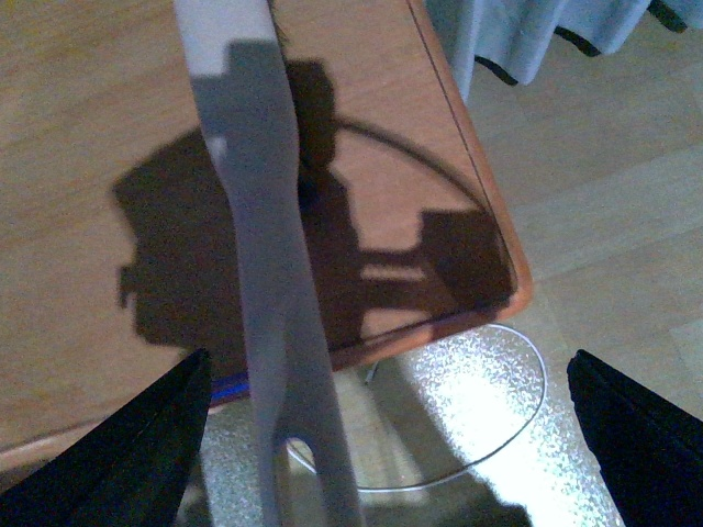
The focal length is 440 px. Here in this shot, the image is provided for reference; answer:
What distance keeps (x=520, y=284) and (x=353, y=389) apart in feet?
1.804

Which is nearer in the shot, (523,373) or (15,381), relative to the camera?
(15,381)

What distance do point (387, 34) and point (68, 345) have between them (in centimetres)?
22.8

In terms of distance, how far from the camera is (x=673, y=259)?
718mm

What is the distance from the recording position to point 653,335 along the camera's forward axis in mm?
699

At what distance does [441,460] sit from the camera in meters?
0.672

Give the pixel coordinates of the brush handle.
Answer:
[261,231]

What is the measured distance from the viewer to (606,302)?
2.365ft

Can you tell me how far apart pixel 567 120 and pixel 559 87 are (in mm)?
66

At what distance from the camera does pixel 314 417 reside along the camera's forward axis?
0.131 metres

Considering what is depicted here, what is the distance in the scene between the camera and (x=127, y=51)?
0.808 feet

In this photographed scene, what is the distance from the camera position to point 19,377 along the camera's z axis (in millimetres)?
221

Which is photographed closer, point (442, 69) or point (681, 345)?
point (442, 69)

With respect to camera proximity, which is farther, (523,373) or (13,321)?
(523,373)

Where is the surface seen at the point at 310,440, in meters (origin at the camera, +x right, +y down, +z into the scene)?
(-0.012, 0.051, 0.128)

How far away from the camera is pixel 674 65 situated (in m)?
0.772

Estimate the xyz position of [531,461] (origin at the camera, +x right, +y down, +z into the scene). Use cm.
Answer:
(27.1, 29.3, 65.7)

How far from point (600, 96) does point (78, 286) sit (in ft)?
2.861
